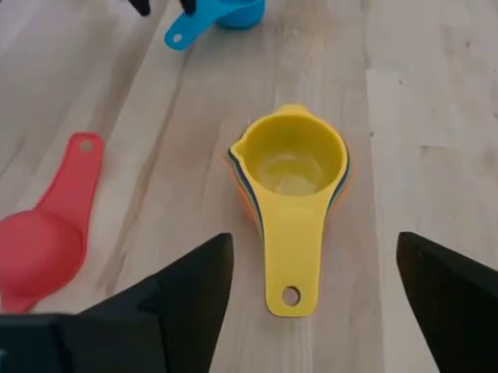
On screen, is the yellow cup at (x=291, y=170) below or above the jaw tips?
above
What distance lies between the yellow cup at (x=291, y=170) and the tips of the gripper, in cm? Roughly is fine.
15
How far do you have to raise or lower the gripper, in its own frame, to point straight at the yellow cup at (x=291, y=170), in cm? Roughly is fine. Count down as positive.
2
